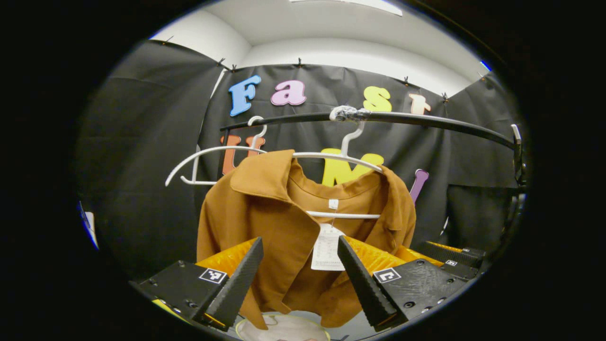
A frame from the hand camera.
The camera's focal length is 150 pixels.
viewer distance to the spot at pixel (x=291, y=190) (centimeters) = 20.4
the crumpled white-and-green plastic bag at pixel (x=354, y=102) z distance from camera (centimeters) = No crumpled white-and-green plastic bag in view.
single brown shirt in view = Yes.
